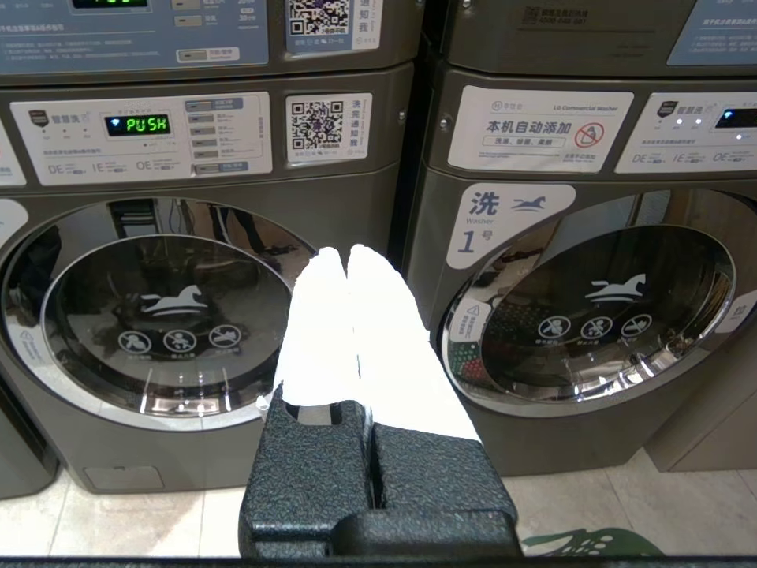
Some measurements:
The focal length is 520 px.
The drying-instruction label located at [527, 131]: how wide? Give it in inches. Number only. 4.0
